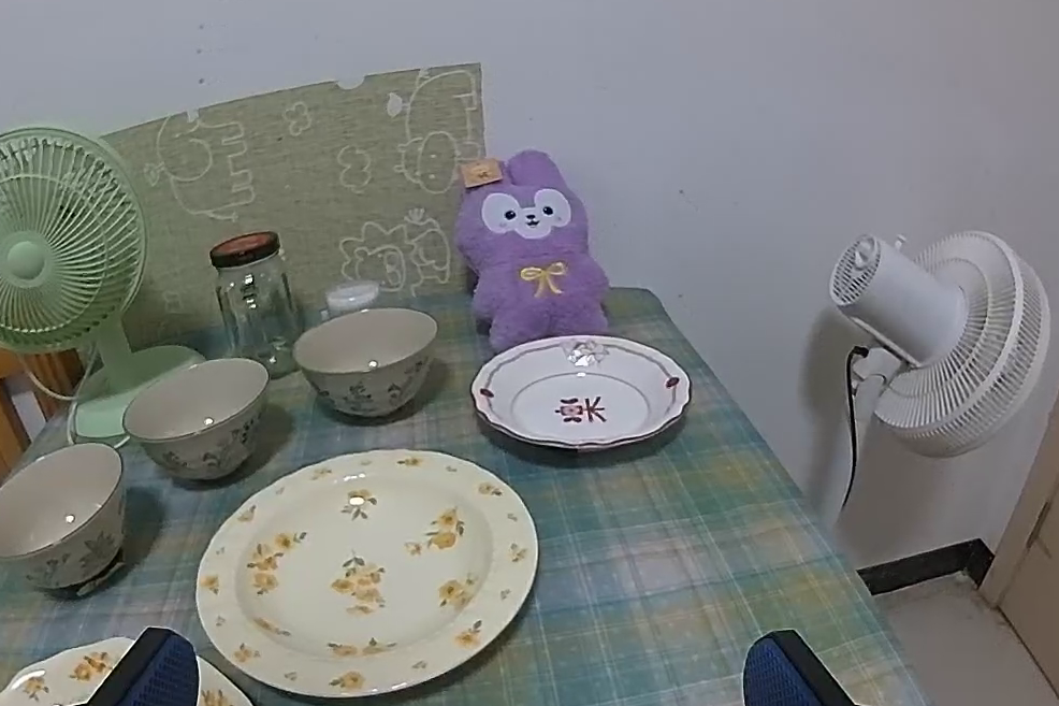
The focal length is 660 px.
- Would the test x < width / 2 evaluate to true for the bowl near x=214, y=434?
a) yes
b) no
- a
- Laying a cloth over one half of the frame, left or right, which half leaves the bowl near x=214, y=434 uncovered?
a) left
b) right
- b
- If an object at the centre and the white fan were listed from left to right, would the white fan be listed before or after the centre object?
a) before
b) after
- b
